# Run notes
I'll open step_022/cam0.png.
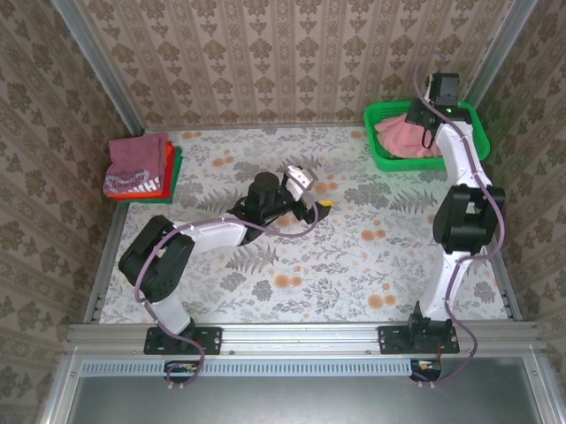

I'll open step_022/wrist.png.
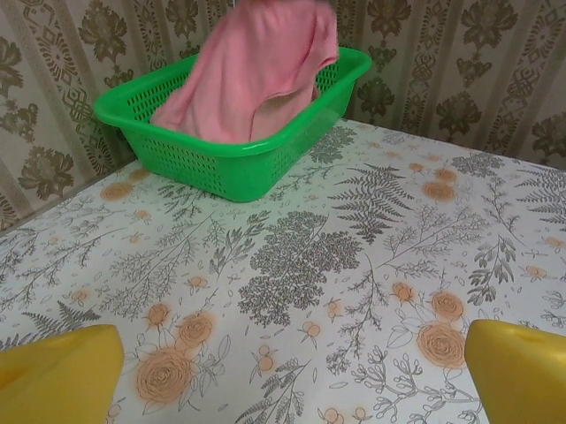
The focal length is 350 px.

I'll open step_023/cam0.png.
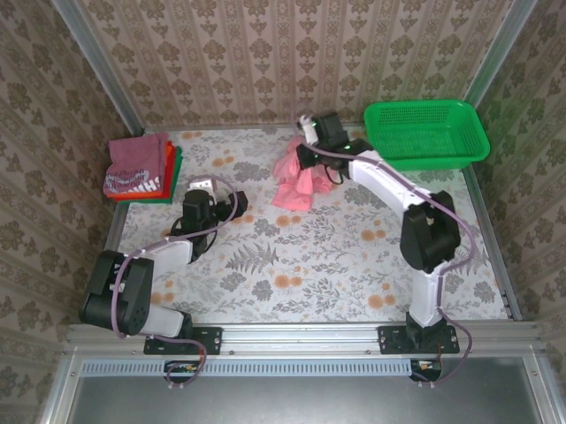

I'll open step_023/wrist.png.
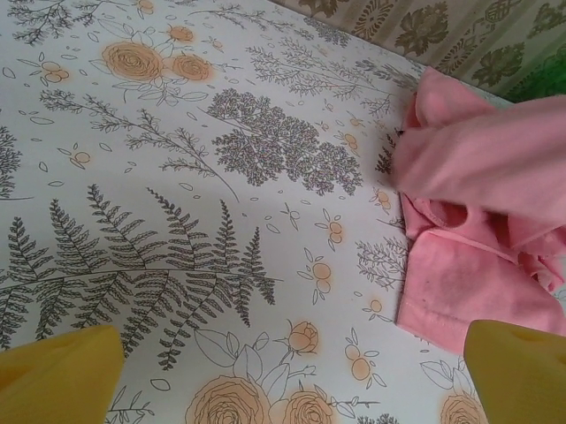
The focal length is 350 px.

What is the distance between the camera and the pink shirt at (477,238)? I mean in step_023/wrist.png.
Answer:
The pink shirt at (477,238) has a depth from the camera of 0.268 meters.
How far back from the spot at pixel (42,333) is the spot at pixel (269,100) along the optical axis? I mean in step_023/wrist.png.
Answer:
From the viewpoint, the spot at pixel (269,100) is farther than the spot at pixel (42,333) by approximately 0.135 meters.
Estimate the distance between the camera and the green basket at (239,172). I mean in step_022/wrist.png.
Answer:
The distance from the camera to the green basket at (239,172) is 0.366 meters.
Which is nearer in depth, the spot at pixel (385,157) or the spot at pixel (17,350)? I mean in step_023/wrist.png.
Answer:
For the spot at pixel (385,157) versus the spot at pixel (17,350), closer to the camera is the spot at pixel (17,350).
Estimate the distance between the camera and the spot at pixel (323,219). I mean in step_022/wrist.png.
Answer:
From the look of it, the spot at pixel (323,219) is 0.395 meters from the camera.
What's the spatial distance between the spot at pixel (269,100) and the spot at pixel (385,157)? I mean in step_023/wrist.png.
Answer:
Between the spot at pixel (269,100) and the spot at pixel (385,157), the distance is 0.115 meters.
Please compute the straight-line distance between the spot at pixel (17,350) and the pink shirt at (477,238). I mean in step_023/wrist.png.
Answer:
The pink shirt at (477,238) lies at a distance from the spot at pixel (17,350) of about 0.285 meters.
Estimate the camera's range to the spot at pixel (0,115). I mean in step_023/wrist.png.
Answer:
The depth of the spot at pixel (0,115) is 0.187 meters.
